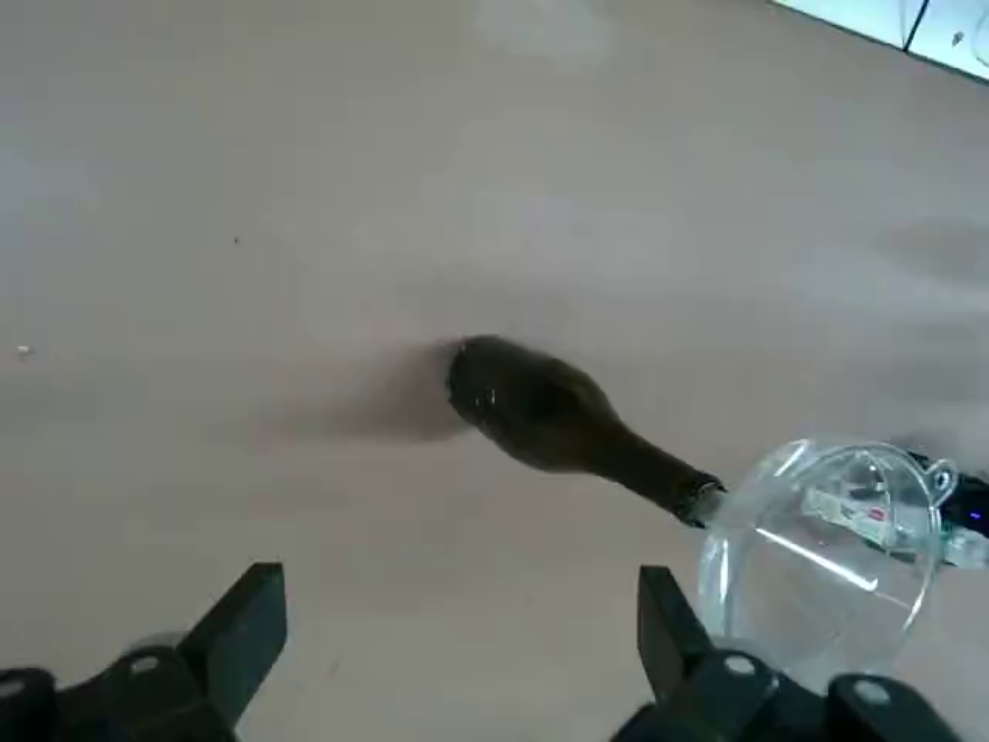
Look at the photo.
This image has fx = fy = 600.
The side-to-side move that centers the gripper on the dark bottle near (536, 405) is 3.2 cm to the right.
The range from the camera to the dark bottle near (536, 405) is 43.0 cm.
